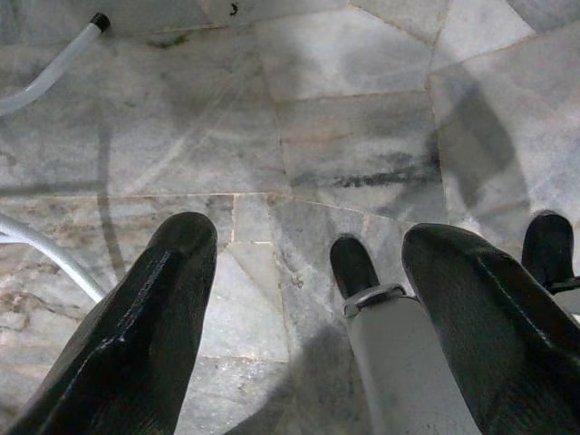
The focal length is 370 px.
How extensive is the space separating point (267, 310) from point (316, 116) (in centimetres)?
35.4

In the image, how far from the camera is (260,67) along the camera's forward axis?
64.6cm

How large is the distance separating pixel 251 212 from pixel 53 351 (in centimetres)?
49.2

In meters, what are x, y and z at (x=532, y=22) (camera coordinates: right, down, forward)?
(0.387, -0.317, 0.590)

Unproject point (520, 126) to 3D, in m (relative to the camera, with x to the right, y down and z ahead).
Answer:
(0.373, -0.151, 0.598)

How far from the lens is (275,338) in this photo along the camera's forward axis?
2.164ft

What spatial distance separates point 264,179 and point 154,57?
304 mm

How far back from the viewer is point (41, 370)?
73.3 cm

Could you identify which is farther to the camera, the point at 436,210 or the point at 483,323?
the point at 436,210

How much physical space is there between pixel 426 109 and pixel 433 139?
0.05m

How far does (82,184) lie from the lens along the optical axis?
70.1cm

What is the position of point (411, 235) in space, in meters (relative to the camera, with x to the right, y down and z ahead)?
(0.033, 0.005, 0.103)

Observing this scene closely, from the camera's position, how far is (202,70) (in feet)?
2.16

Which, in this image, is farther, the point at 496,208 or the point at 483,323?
the point at 496,208

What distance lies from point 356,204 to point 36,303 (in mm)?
658

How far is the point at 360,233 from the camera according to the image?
63.3 cm

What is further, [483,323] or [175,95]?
[175,95]

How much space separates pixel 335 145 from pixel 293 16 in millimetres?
238

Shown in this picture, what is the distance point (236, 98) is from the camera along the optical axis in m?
0.65

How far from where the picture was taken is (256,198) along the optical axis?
655 millimetres

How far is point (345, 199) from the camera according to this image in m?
0.64
